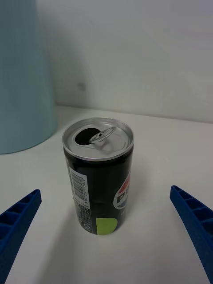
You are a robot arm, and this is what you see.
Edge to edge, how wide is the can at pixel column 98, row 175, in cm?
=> Approx. 4.7 centimeters
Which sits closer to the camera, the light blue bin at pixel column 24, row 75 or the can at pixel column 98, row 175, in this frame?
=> The can
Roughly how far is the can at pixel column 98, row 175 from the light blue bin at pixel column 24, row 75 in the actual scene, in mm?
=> Approx. 185 millimeters
